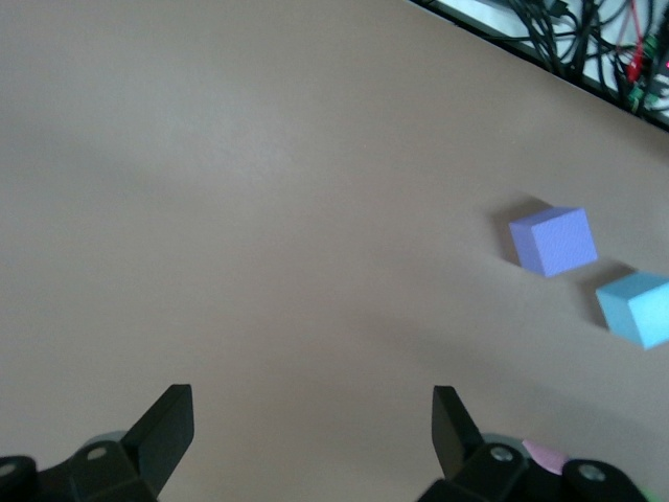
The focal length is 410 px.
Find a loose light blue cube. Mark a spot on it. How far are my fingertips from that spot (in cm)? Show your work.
Where the fingertips would meet: pixel (312, 408), depth ≈ 16.4 cm
Loose light blue cube: pixel (638, 309), depth ≈ 45.1 cm
Forward = object depth − fingertip depth = 45.1 − 16.4 = 28.7 cm
Right of the fingertips ≈ 34.8 cm
Down from the fingertips ≈ -0.2 cm
Distance = √(forward² + right² + down²) = √(28.7² + 34.8² + (-0.2)²) = 45.1 cm
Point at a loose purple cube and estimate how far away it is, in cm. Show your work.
Location: (553, 241)
Edges: (516, 253), (589, 229)
Size in pixels = √((589 − 516)² + (253 − 229)²) = 77 px
Real size ≈ 8.3 cm
Depth = focal length × real size ÷ size in pixels = 410 × 8.3 ÷ 77 = 44.2 cm
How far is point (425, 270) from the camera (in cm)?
50.6
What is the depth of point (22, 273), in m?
0.509
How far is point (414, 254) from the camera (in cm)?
50.3
